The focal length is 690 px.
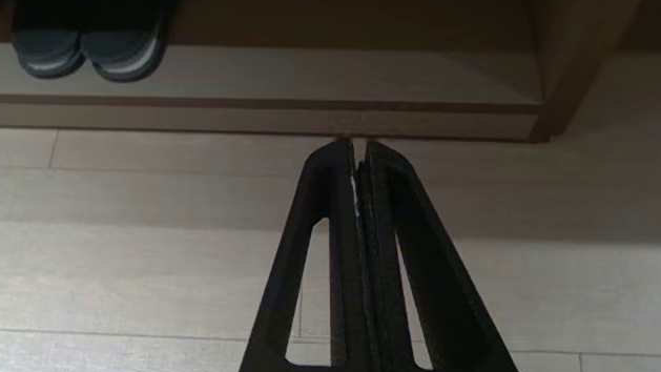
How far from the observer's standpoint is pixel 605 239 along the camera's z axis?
2.526ft

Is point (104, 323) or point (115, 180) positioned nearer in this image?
point (104, 323)

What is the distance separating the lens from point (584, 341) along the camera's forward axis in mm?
718

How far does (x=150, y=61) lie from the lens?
76.4 centimetres

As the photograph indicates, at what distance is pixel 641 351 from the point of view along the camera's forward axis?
0.71 m

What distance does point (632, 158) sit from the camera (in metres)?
0.81

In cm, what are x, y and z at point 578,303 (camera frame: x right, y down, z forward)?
(26.1, 12.3, 73.5)

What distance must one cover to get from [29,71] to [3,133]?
10.1 centimetres

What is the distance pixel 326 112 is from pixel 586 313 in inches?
13.88

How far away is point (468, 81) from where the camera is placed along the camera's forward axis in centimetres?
77.1

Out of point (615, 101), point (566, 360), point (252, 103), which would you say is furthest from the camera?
point (615, 101)

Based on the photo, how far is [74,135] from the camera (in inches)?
32.11

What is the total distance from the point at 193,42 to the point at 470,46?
31.8 cm

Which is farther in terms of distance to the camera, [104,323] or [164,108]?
[164,108]

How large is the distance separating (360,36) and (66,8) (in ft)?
1.11

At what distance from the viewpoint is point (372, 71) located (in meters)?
0.78

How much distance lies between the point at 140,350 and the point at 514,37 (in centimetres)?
54.1

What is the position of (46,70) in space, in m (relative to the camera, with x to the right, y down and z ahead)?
(-0.318, -0.130, 0.754)

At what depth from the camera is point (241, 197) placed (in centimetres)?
78.4

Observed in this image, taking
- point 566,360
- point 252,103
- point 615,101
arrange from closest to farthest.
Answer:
1. point 566,360
2. point 252,103
3. point 615,101

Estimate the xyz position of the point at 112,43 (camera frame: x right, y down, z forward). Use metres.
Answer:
(-0.243, -0.159, 0.754)

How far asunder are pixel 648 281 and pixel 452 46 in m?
0.33
